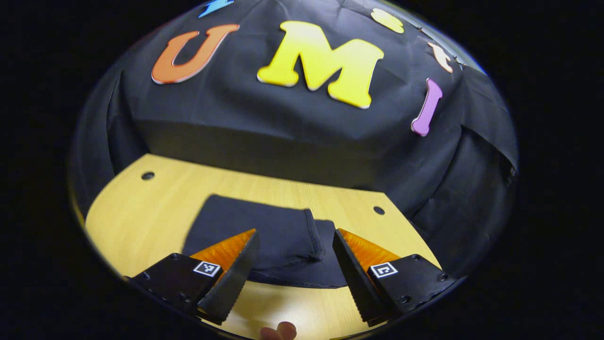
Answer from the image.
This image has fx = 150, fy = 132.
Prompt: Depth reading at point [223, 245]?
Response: 10.0 centimeters.

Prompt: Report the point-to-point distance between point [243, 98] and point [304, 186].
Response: 38.5 centimeters.

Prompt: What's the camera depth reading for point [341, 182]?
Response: 56.6 centimeters.

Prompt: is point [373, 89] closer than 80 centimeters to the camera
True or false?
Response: True.

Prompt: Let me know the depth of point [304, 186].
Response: 53.9 centimeters.

